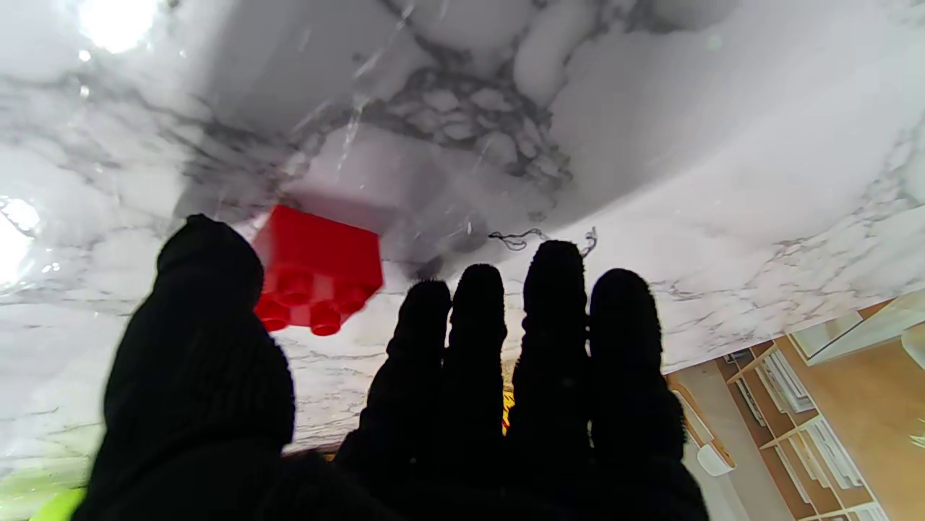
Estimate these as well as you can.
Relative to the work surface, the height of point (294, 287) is 2 cm.
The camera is 8 cm above the work surface.
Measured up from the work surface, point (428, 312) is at 2 cm.
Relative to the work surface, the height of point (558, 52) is 0 cm.
